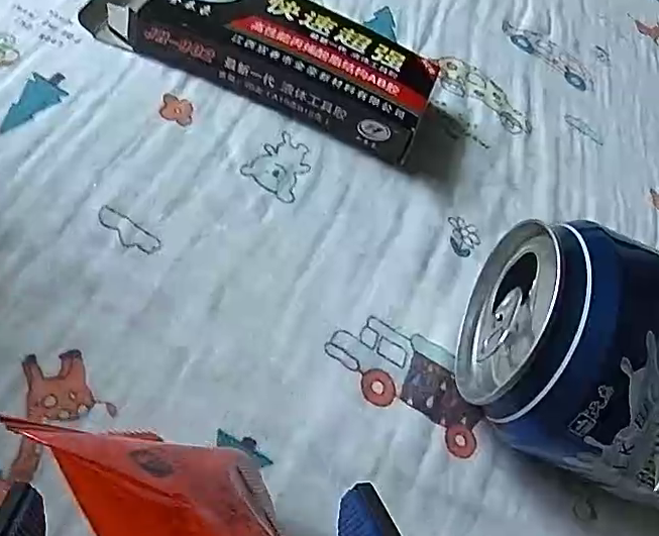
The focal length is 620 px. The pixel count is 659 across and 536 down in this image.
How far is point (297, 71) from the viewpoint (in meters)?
0.205

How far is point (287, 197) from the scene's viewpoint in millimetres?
203

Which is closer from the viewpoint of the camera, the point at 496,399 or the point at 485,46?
the point at 496,399

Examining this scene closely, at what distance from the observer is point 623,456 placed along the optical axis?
147 mm

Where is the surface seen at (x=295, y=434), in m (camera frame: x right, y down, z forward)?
(-0.009, 0.046, 0.167)

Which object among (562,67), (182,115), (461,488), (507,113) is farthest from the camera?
(562,67)

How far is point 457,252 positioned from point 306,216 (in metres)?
0.054

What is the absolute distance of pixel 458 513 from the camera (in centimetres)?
17.0

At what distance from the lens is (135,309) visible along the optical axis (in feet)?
0.558

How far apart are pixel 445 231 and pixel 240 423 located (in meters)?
0.100

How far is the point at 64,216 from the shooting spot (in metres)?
0.177

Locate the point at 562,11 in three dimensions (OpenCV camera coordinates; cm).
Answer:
(14.3, -15.0, 32.7)

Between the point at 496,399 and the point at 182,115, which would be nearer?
the point at 496,399

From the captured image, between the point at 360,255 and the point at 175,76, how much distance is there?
0.094 meters

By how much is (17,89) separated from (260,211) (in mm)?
99

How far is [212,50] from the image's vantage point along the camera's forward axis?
0.208 meters

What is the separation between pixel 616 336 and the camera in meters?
0.144

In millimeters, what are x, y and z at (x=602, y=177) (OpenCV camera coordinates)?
(125, -43, 261)

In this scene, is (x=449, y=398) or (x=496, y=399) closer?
(x=496, y=399)

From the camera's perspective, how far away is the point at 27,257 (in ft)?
0.550

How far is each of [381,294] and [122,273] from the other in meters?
0.080

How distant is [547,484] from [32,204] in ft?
0.608

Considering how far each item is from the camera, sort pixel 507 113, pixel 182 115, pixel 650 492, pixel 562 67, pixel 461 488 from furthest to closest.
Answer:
1. pixel 562 67
2. pixel 507 113
3. pixel 182 115
4. pixel 461 488
5. pixel 650 492
